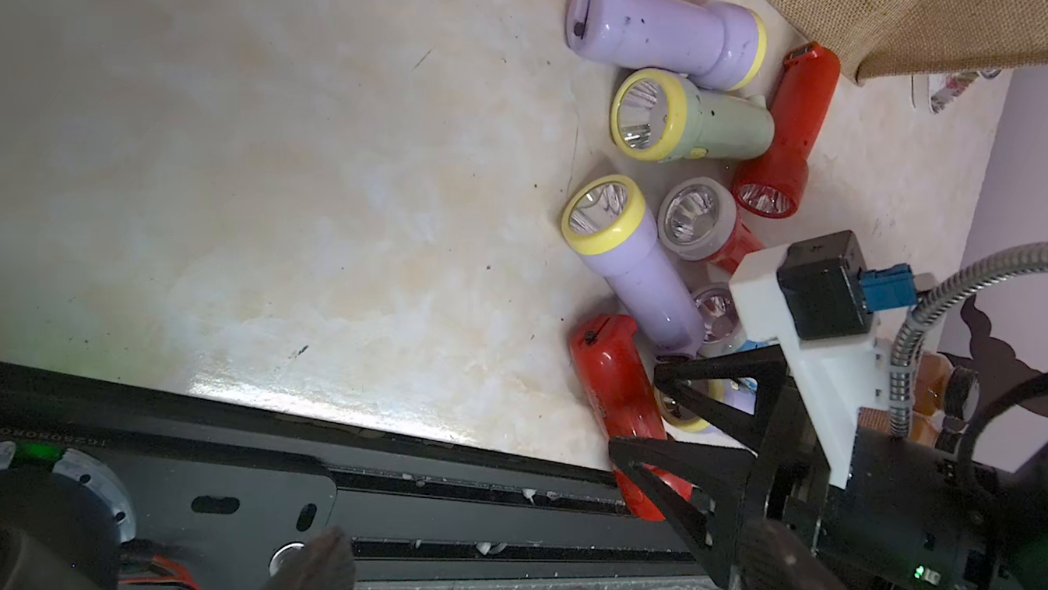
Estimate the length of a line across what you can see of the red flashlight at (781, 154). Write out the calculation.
Physical size ~ 12.1 cm
Edge pixels: (757, 214), (826, 49)
Size in pixels = sqrt((826 - 757)**2 + (214 - 49)**2) = 179 px
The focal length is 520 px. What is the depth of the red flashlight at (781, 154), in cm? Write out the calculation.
Depth = focal length * physical size / size in pixels = 520 * 12.1 / 179 = 35.2 cm
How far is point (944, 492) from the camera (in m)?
0.210
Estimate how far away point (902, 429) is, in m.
0.224
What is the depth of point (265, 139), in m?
0.198
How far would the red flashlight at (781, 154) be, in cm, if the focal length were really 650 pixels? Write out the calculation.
Depth = focal length * physical size / size in pixels = 650 * 12.1 / 179 = 43.9 cm
